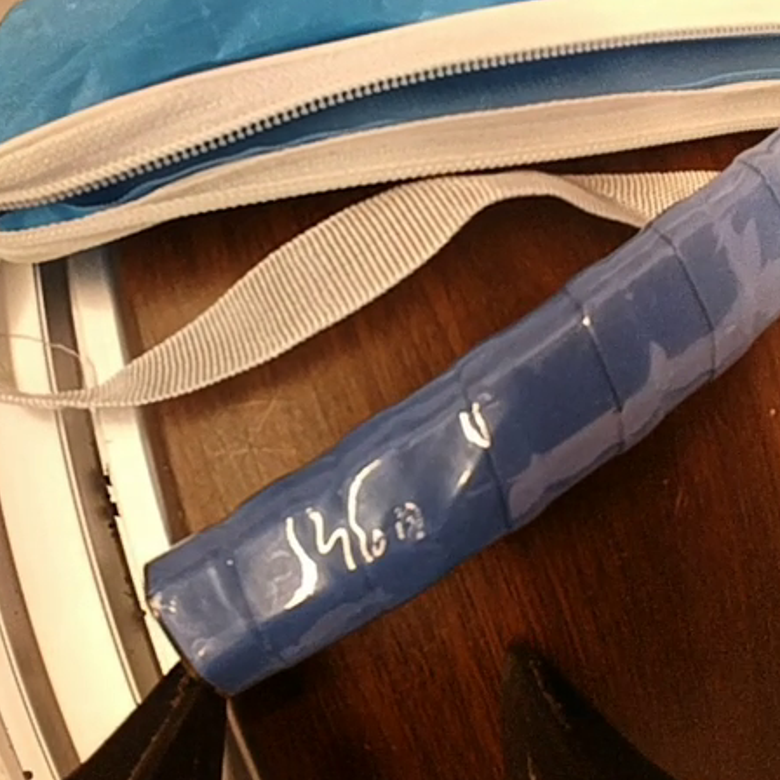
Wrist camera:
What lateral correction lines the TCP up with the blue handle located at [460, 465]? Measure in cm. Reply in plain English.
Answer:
Lining my fingers up with the blue handle located at [460, 465] takes a sideways move of 1.3 centimeters to the right.
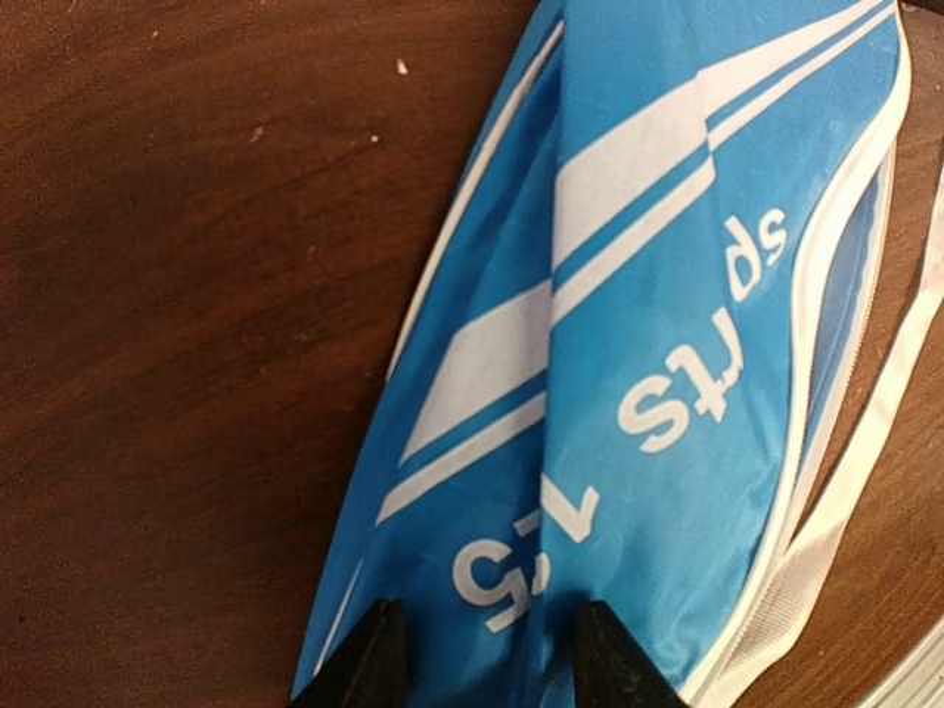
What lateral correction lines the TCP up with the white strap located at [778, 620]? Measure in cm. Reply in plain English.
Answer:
Lining my fingers up with the white strap located at [778, 620] takes a sideways move of 9.8 centimeters to the right.
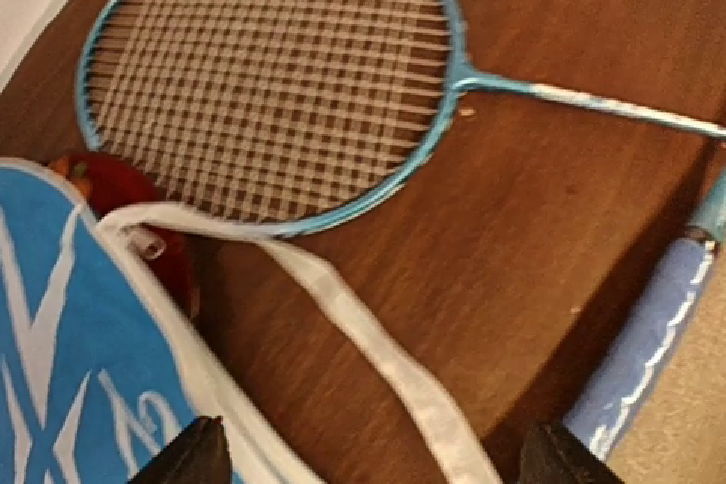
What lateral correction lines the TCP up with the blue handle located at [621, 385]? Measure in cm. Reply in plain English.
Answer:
Lining my fingers up with the blue handle located at [621, 385] takes a sideways move of 10.6 centimeters to the right.
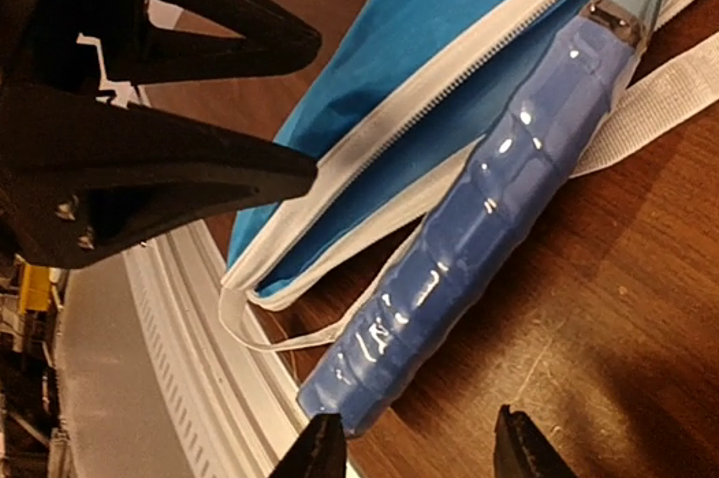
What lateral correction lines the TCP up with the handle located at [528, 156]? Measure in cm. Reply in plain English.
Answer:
Lining my fingers up with the handle located at [528, 156] takes a sideways move of 2.9 centimeters to the right.
